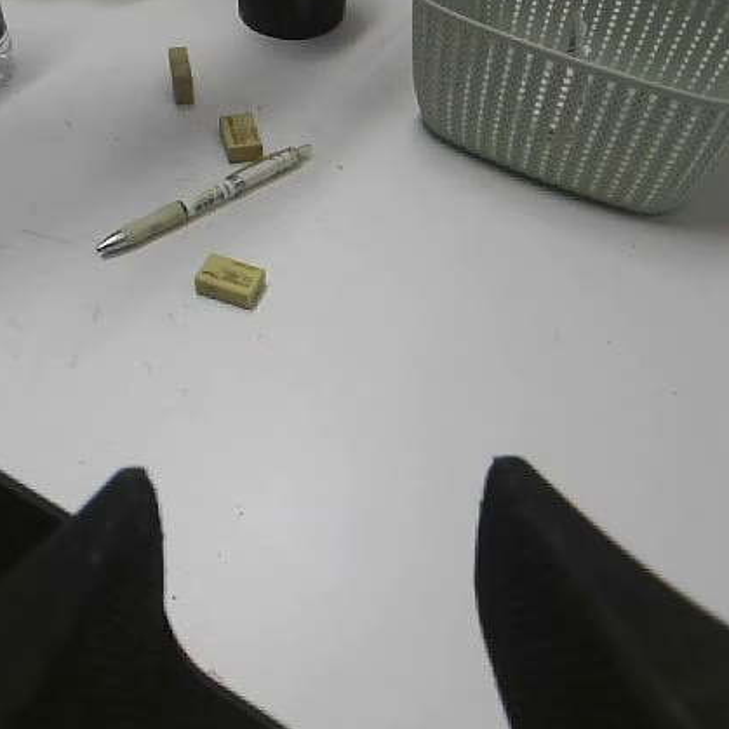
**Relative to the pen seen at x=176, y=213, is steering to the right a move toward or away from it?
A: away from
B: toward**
A

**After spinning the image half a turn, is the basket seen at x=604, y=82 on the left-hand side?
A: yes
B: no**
A

